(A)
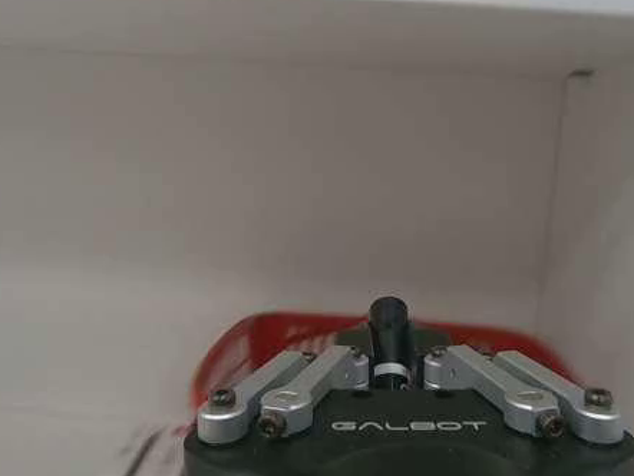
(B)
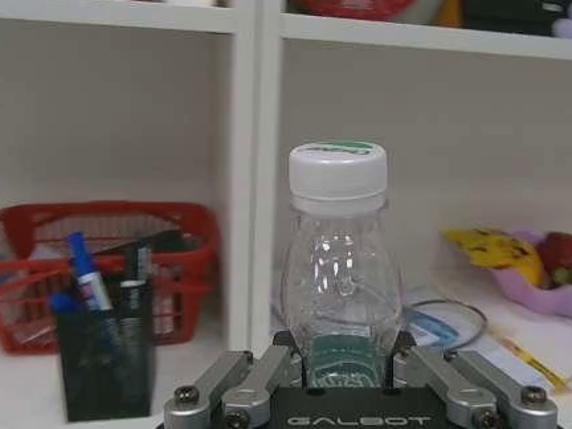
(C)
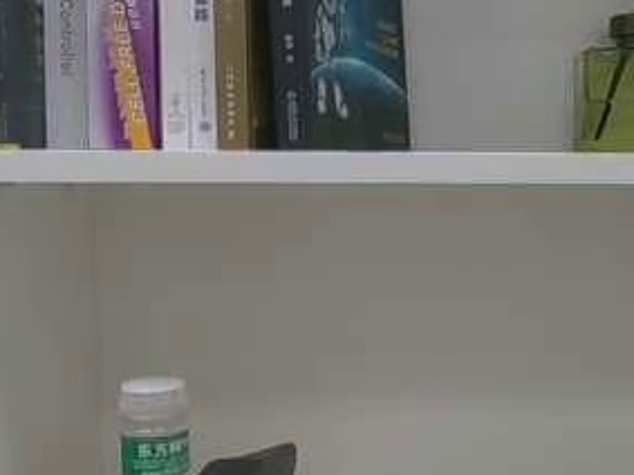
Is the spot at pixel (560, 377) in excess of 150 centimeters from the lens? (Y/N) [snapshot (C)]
N

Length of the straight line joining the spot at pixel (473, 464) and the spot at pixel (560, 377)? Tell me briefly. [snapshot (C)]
Roughly 10.8 centimeters.

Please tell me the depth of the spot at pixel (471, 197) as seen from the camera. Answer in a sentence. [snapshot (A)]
That's 45.6 centimeters.

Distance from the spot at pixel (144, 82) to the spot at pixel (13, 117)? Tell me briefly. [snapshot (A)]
Around 11.7 centimeters, point to point.

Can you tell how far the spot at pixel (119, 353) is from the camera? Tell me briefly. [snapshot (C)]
77.4 centimeters or so.

